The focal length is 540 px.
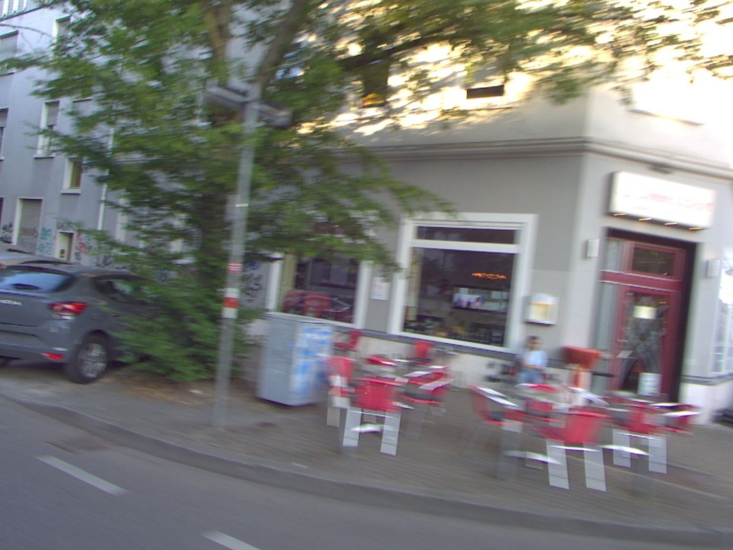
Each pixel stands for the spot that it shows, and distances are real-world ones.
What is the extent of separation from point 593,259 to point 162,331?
7.22 metres

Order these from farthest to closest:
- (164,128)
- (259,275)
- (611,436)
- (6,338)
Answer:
1. (259,275)
2. (611,436)
3. (6,338)
4. (164,128)

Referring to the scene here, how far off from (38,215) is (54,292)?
588 inches

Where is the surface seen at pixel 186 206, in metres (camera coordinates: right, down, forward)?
(-2.24, -0.82, 6.84)

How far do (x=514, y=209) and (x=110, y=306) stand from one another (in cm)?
706

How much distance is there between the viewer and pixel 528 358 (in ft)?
30.6

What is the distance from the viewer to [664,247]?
10.2m

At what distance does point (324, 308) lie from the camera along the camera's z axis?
41.9 feet

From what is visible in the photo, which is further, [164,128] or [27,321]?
[27,321]

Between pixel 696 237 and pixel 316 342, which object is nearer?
pixel 316 342

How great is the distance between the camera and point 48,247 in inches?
736

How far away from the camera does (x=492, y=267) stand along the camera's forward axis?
1613cm

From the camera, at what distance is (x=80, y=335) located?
6.93 m

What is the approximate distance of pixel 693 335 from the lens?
9.98 metres

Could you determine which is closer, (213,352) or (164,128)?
(164,128)

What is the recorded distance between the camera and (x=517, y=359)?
9.55 metres

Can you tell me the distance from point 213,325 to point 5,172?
18533 millimetres

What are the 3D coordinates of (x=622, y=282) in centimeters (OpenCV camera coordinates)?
(475, 14, 1006)

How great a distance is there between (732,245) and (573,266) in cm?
422

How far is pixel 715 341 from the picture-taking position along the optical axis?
10.3 metres

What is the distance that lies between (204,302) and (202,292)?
162 mm

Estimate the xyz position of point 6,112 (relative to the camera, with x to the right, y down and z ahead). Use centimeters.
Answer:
(-1382, -600, 2138)

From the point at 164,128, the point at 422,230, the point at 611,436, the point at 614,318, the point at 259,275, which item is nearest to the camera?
the point at 164,128
